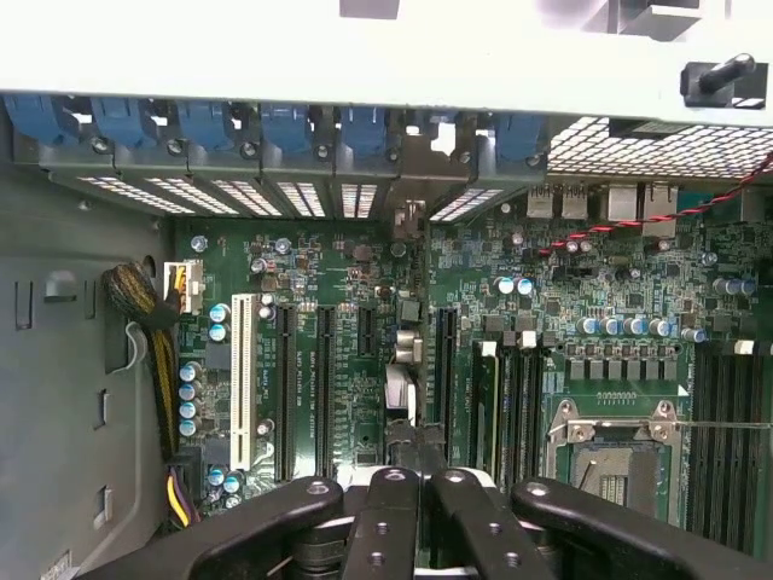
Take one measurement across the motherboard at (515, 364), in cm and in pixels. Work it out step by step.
Actual size ~ 31.6 cm
Edges: (179, 341), (764, 381)
Apparent size = sqrt((764 - 179)**2 + (381 - 341)**2) = 586 px
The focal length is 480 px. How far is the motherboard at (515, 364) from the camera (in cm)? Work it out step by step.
Distance from the camera = focal length * actual size / apparent size = 480 * 31.6 / 586 = 25.9 cm
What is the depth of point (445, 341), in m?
0.245
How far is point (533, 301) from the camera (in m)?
0.252
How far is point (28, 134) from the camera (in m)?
0.123
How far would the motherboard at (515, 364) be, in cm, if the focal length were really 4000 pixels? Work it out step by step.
Distance from the camera = focal length * actual size / apparent size = 4000 * 31.6 / 586 = 215.7 cm
